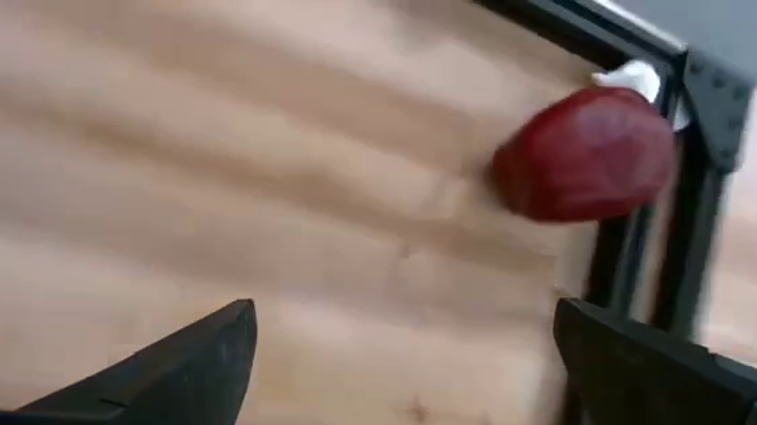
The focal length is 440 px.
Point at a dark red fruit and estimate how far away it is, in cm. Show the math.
Location: (582, 166)
Opposite edges: (554, 104), (614, 216)
Size in the image = √((614 - 554)² + (216 - 104)²) = 127 px
Physical size ≈ 6.4 cm
Depth = focal length · physical size / size in the image = 440 · 6.4 / 127 = 22.2 cm
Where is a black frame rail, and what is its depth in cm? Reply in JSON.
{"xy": [590, 31], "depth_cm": 25.0}
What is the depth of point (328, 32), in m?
0.218
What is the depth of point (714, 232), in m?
0.276
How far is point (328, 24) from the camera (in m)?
0.218
